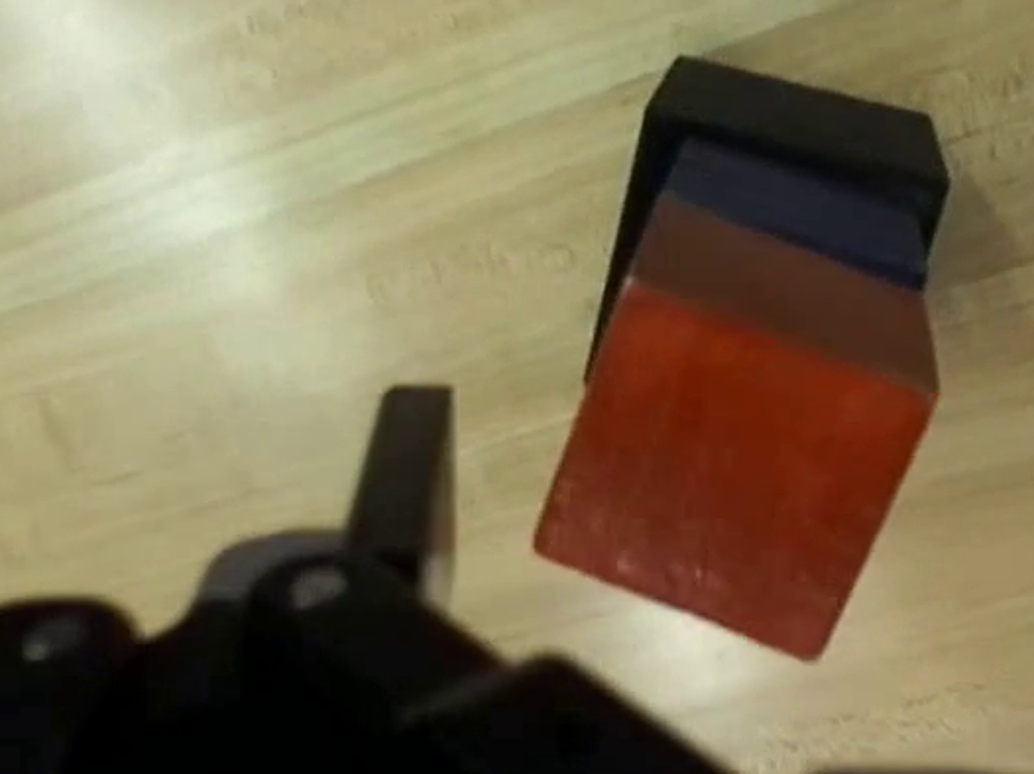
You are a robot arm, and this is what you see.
[INFO] grip width for the orange block at (755, 407): 4.8 cm
